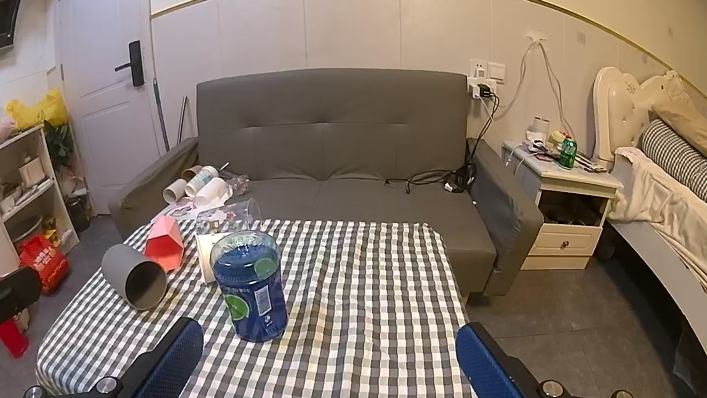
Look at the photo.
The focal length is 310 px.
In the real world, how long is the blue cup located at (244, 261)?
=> 122 mm
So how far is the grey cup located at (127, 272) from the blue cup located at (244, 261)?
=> 182 mm
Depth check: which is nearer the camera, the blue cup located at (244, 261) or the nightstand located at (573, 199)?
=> the blue cup
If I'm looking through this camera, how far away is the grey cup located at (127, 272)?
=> 323 mm
